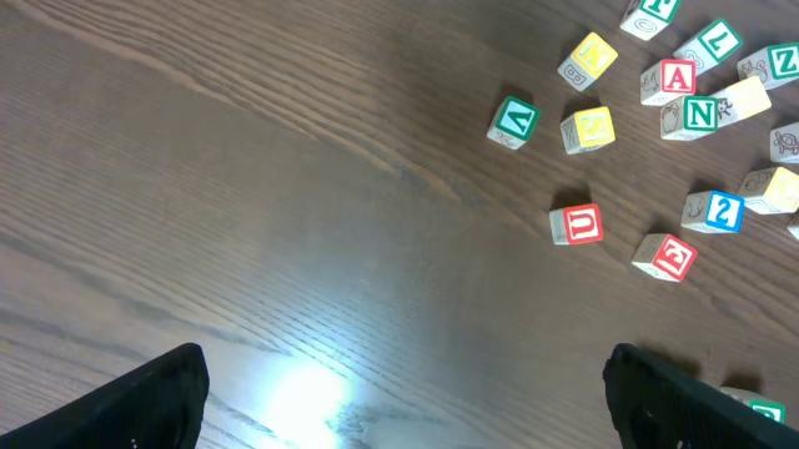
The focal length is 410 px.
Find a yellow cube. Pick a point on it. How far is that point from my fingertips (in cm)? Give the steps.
Where the fingertips would meet: at (398, 368), depth: about 9.5 cm
Yellow cube: at (588, 127), depth: about 33.4 cm
Forward = object depth - fingertip depth = 33.4 - 9.5 = 23.9 cm
Right of the fingertips: about 15.4 cm
Down from the fingertips: about -11.4 cm
Total distance = sqrt(forward^2 + right^2 + down^2) = sqrt(23.9^2 + 15.4^2 + (-11.4)^2) = 30.6 cm
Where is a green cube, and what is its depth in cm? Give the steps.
Location: (512, 121)
Edge pixels: (494, 114), (532, 131)
Apparent size = sqrt((532 - 494)^2 + (131 - 114)^2) = 42 px
Actual size: about 3.4 cm
Distance from the camera = focal length * actual size / apparent size = 410 * 3.4 / 42 = 33.2 cm
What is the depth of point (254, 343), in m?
0.350
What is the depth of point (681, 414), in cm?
7.0
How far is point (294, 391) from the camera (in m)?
0.349
